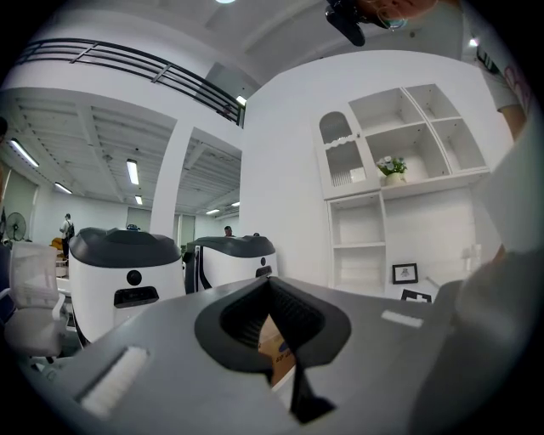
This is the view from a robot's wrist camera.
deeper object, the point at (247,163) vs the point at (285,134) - the point at (247,163)
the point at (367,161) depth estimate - 53 cm
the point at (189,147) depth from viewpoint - 185 cm
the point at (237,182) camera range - 344 cm
